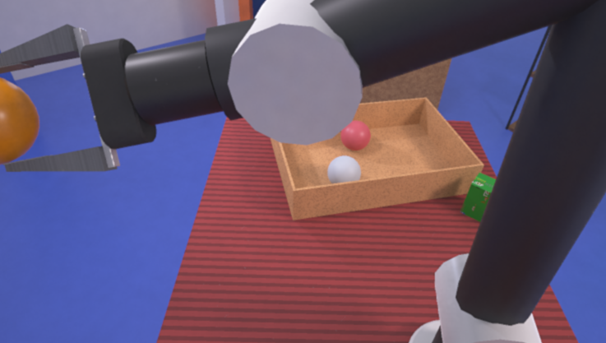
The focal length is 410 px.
Pixel (431,85) vs the ball at (355,136): how much deeper into the scene is the first? -> Around 1.22 metres deeper.
From this vantage point, how far off is pixel (452,45)? -> Maybe 0.26 metres.
Along the viewing direction, how far away is pixel (205,196)? -> Around 0.81 metres.
Pixel (201,186) from pixel (443,183), distance? -> Estimated: 1.24 metres.
